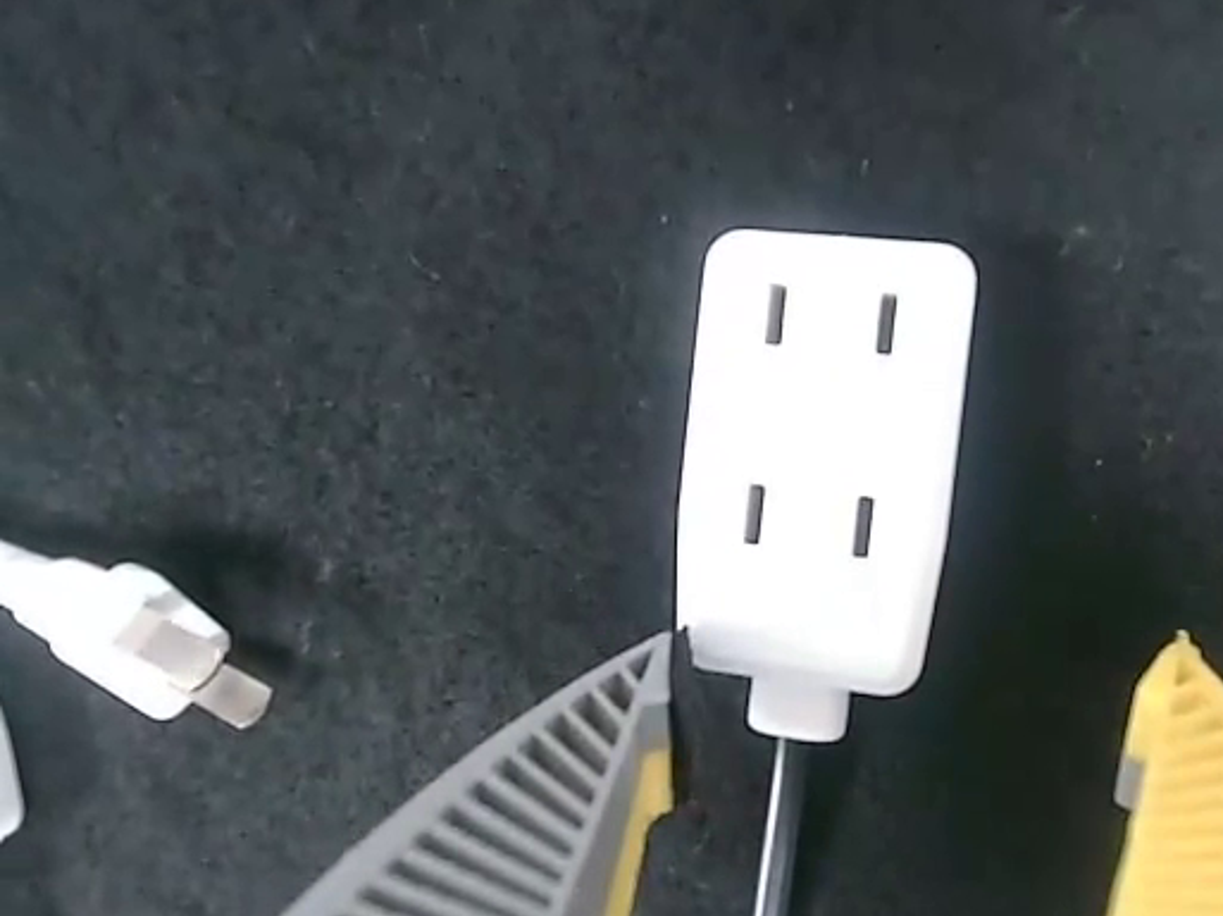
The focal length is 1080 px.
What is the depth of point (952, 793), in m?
0.14
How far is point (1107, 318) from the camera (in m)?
0.13
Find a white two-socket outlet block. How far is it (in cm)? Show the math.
Location: (835, 337)
Edge pixels: (792, 736), (843, 238)
Size in pixels = √((843 - 792)² + (736 - 238)²) = 501 px
True size ≈ 5.6 cm
Distance = focal length · true size / size in pixels = 1080 · 5.6 / 501 = 12.1 cm
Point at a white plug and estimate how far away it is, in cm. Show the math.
Location: (113, 623)
Edge pixels: (97, 684), (163, 579)
Size in pixels = √((163 - 97)² + (684 - 579)²) = 124 px
True size ≈ 1.6 cm
Distance = focal length · true size / size in pixels = 1080 · 1.6 / 124 = 13.9 cm
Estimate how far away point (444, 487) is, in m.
0.15
